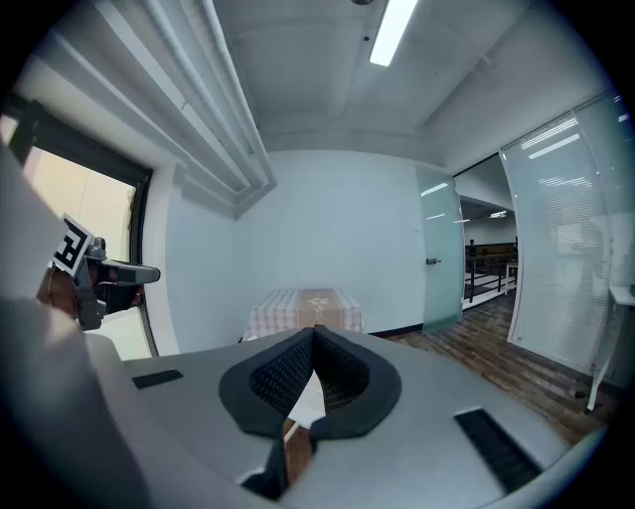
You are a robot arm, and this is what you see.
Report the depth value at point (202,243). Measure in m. 1.100 m
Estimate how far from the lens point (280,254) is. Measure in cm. 170.2 cm
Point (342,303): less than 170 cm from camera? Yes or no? yes
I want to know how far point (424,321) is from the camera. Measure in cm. 164.4 cm
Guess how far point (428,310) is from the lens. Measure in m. 1.650 m
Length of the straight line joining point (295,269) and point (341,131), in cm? 205.3 cm
